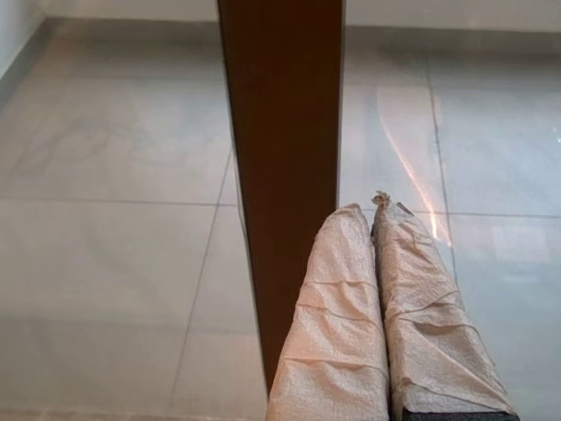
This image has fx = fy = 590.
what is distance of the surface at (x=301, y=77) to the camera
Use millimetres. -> Looks like 392 millimetres.
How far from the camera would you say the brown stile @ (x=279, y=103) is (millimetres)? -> The depth is 408 millimetres.
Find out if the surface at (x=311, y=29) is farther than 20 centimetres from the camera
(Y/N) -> Y.
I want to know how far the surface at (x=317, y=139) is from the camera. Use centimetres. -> Approximately 42.4 centimetres.
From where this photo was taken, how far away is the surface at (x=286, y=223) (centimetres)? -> 48.9 centimetres, roughly.
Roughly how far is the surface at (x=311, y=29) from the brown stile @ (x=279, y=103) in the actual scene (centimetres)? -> About 5.8 centimetres, straight-line.
